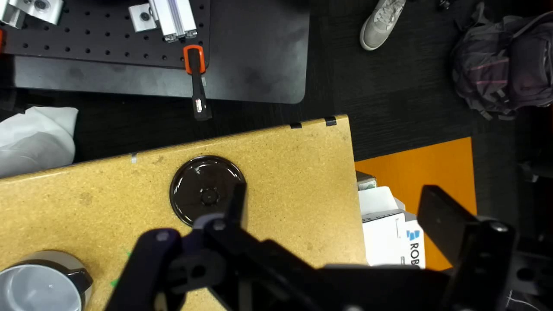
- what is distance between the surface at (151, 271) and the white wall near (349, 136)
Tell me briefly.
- I can't spot any white wall.
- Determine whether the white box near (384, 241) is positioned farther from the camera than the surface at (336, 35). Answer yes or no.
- No.
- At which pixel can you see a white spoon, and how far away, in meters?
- I don't see a white spoon.
